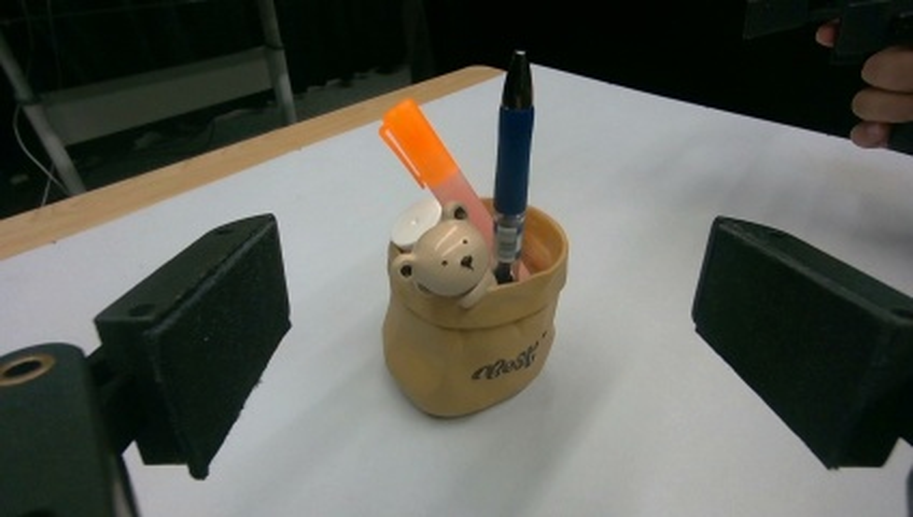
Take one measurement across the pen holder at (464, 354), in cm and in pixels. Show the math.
Actual span: about 8.1 cm
Opposite edges: (385, 340), (558, 295)
Span in the image = sqrt((558 - 385)^2 + (340 - 295)^2) = 179 px
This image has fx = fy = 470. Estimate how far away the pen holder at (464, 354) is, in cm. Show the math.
Distance from the camera = focal length * actual span / span in the image = 470 * 8.1 / 179 = 21.3 cm
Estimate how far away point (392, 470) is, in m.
0.202
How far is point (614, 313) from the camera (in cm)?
28.1
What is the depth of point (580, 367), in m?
0.249
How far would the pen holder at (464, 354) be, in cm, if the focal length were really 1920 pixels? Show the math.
Distance from the camera = focal length * actual span / span in the image = 1920 * 8.1 / 179 = 86.9 cm
